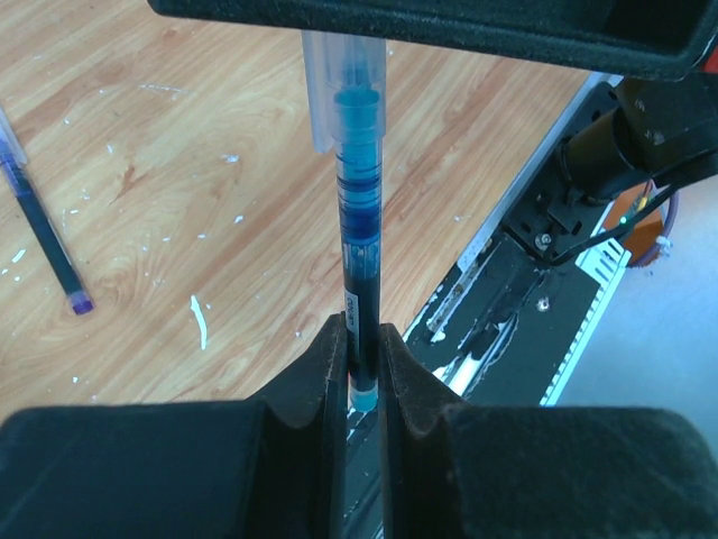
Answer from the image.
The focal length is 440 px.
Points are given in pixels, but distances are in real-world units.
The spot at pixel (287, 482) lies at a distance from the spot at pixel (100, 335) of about 24.9 centimeters.
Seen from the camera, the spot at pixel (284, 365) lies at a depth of 28.2 centimeters.
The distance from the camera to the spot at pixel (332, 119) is 8.4 centimeters.
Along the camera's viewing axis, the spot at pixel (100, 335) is 25.4 centimeters out.
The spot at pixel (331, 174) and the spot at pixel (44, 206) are 18.0 centimeters apart.
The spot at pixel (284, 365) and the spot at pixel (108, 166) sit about 16.8 centimeters from each other.
